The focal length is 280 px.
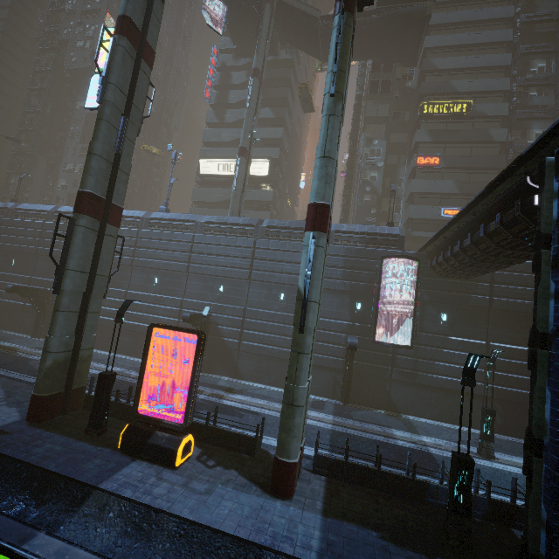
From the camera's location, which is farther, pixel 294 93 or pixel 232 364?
pixel 294 93

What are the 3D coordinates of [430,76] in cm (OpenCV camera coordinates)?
(1774, -2391, 3291)

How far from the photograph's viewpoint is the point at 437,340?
20.1m

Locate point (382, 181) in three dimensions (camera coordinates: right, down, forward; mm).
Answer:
(12358, -11832, 33656)

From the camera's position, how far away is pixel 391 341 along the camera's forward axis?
68.7 ft

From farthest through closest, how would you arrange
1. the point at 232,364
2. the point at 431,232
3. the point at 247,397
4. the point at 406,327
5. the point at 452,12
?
the point at 452,12 > the point at 431,232 > the point at 232,364 > the point at 406,327 > the point at 247,397

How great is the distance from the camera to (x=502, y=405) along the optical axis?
18.9 meters

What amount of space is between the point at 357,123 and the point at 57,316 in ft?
127

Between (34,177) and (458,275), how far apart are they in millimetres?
64872

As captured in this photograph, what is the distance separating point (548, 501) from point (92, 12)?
260 ft

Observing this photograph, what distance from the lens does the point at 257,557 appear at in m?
7.24

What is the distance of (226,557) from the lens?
7293 mm

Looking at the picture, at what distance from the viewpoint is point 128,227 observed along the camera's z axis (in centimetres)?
2825

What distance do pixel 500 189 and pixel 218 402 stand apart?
17909mm

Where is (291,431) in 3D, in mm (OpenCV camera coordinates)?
(397, 5108, 9422)

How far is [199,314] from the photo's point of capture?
2222 centimetres

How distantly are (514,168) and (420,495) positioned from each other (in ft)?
39.6

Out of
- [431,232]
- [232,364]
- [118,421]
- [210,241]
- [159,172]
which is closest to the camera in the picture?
[118,421]

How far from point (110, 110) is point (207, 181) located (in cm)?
2716

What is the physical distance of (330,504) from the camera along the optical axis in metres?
9.31

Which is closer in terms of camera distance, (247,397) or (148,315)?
(247,397)

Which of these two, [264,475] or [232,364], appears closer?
[264,475]

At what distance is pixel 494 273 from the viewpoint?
19859mm
